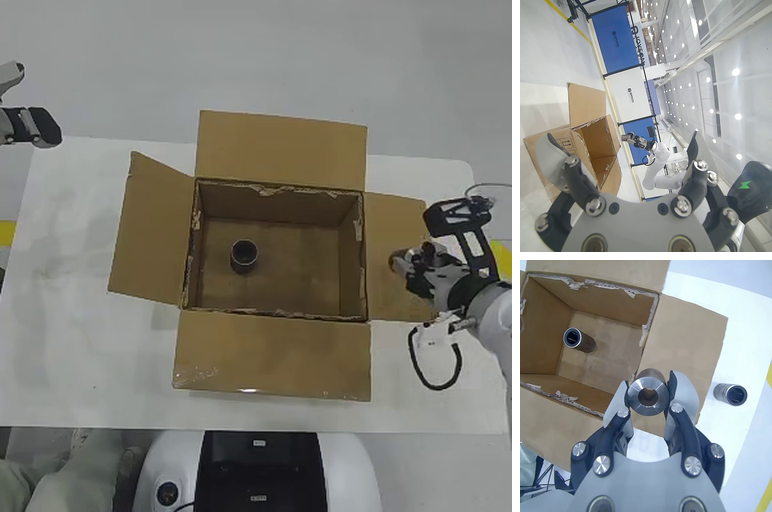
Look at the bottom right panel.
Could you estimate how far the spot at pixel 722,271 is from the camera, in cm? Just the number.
85.3

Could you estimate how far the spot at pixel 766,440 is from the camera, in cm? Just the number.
82.8

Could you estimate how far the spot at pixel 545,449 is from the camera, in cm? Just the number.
23.7

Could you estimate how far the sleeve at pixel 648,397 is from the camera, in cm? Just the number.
10.7

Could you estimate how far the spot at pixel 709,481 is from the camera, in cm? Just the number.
5.4

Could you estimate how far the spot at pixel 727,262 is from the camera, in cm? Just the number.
84.2

